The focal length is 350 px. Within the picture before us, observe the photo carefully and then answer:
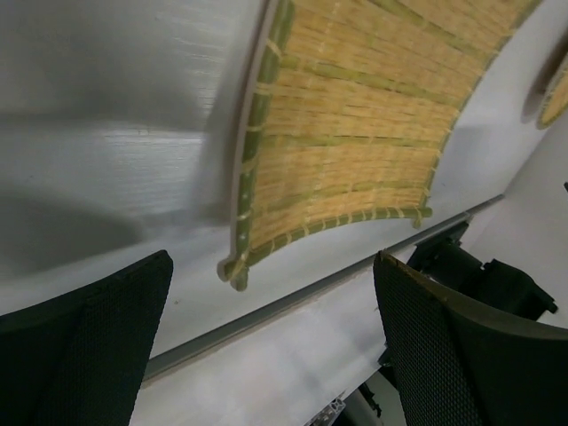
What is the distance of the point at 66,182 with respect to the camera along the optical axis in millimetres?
114

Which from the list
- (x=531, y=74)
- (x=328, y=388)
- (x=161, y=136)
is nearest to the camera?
(x=161, y=136)

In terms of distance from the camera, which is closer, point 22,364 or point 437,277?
point 22,364

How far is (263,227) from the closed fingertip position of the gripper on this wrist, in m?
0.04

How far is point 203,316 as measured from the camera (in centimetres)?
21.9

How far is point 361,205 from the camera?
0.842 feet

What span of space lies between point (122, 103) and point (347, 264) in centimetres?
26.3

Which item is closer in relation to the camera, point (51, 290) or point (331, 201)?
point (51, 290)

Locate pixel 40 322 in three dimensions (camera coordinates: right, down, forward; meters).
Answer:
(-0.052, 0.023, 0.074)

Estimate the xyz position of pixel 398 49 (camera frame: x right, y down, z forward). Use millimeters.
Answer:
(63, -91, 188)

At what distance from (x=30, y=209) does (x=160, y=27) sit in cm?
7.1

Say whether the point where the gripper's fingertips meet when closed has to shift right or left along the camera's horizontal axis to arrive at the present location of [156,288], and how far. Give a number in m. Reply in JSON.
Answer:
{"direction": "left", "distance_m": 0.042}

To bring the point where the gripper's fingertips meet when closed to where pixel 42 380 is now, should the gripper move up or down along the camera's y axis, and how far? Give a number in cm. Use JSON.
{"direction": "down", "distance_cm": 1.7}

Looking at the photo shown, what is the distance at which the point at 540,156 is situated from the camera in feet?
2.10

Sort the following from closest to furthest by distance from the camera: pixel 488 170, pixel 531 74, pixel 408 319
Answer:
pixel 408 319
pixel 531 74
pixel 488 170

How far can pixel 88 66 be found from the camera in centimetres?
9.9

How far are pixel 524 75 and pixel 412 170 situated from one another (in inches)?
7.57

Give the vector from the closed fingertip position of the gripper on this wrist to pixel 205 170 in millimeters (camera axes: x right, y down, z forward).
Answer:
(-28, -36, 1)

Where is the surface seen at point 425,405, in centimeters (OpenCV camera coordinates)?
(3.8, 5.1, 9.3)

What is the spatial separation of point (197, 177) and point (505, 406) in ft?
0.42

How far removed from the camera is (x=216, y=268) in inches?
7.77

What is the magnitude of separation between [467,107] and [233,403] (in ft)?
1.15

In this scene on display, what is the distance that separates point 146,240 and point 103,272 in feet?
0.07

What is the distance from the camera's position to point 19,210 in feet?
0.36

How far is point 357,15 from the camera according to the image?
0.508 ft

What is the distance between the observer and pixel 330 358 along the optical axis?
506mm

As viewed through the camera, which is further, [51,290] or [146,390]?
[146,390]
